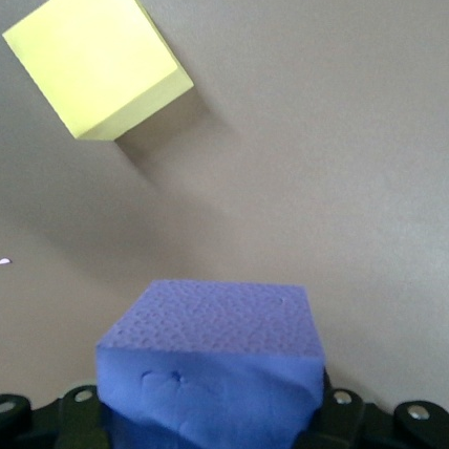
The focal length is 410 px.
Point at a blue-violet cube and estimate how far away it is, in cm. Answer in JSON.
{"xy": [210, 370], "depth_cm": 10.1}
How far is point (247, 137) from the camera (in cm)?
25.9
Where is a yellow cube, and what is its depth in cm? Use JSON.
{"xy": [95, 50], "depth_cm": 19.1}
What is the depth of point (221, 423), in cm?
10.3
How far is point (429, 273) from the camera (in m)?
0.28
